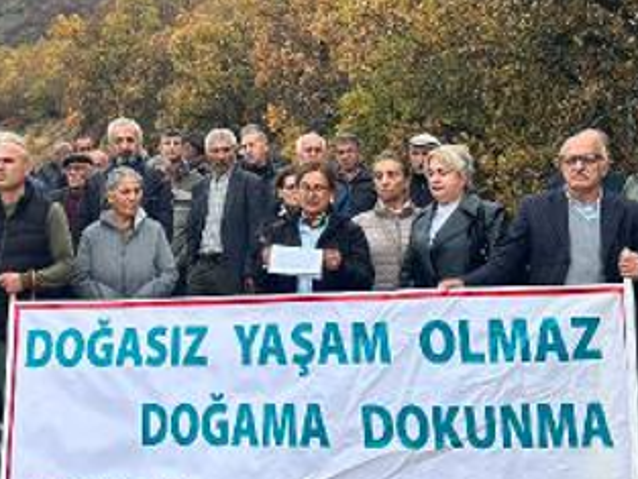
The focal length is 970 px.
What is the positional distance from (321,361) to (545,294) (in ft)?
3.77

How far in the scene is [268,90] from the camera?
23.4m

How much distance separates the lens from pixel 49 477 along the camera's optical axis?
17.0 feet

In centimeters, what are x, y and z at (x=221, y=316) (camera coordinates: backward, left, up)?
(-520, 52, -40)

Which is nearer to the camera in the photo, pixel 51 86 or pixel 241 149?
pixel 241 149

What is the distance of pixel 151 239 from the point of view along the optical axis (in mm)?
5668

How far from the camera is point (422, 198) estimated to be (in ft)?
25.6

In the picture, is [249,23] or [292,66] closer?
[292,66]

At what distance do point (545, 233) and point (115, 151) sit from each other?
3.74 metres

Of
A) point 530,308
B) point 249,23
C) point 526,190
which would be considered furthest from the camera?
point 249,23

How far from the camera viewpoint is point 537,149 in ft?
34.4

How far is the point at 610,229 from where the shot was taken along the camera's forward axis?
505 cm

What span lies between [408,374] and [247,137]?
374 centimetres

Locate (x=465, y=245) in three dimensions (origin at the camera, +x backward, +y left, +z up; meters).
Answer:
(-5.54, -0.78, -0.02)

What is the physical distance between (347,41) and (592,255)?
490 inches

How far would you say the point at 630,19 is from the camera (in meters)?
9.31

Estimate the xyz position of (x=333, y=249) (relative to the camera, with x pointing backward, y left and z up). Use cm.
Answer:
(-551, -7, -5)

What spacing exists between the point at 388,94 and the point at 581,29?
14.3 ft

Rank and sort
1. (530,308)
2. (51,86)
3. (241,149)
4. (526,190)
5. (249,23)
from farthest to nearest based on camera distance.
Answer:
1. (51,86)
2. (249,23)
3. (526,190)
4. (241,149)
5. (530,308)

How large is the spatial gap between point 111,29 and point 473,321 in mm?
31705

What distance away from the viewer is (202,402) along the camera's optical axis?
5.17 meters

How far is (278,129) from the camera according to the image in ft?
72.3

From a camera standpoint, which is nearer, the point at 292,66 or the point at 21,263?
the point at 21,263
